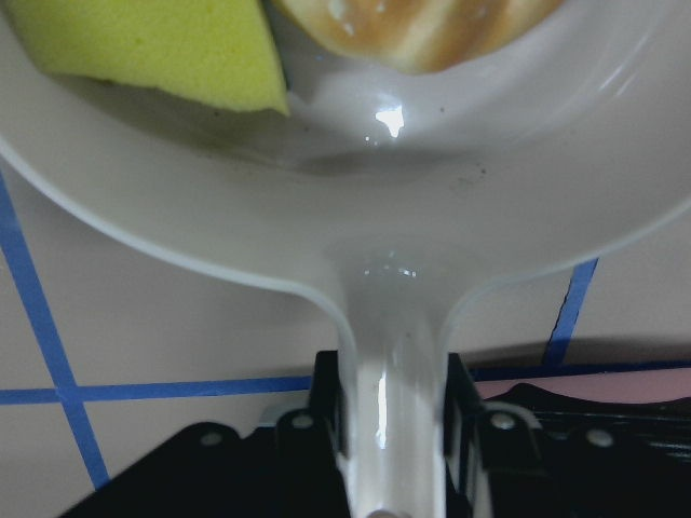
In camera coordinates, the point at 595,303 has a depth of 0.24 m.
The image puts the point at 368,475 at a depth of 0.14 m.
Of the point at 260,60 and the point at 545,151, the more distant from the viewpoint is the point at 545,151.
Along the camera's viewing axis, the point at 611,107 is 0.17 m out.
